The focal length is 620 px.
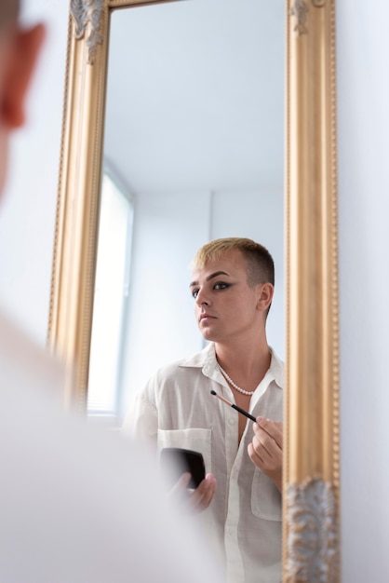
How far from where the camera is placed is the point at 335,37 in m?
1.24

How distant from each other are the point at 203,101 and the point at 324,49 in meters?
0.26

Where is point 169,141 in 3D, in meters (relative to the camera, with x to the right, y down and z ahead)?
(-0.05, -0.32, 1.31)

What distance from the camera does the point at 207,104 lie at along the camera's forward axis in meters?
1.28

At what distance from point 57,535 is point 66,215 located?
121cm

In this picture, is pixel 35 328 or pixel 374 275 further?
pixel 35 328

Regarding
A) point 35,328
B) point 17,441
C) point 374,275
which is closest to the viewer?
point 17,441

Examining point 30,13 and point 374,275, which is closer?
point 374,275

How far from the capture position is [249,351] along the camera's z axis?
1186 millimetres

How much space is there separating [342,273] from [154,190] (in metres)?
0.42

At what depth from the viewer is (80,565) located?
234 mm

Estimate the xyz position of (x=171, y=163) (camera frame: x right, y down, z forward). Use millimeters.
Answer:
(-48, -268, 1295)

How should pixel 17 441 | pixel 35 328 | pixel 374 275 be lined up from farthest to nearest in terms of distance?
pixel 35 328
pixel 374 275
pixel 17 441

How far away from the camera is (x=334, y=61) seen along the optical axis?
3.98ft

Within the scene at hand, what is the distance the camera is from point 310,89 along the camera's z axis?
1.21 meters

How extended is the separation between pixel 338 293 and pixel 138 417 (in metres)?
0.46

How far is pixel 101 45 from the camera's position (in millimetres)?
1403

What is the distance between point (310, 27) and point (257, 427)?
790 millimetres

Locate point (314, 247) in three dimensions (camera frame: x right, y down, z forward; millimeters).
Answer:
(223, -82, 1151)

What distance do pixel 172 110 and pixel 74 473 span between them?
116cm

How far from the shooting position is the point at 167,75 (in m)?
1.32

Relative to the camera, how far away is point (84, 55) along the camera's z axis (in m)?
1.43
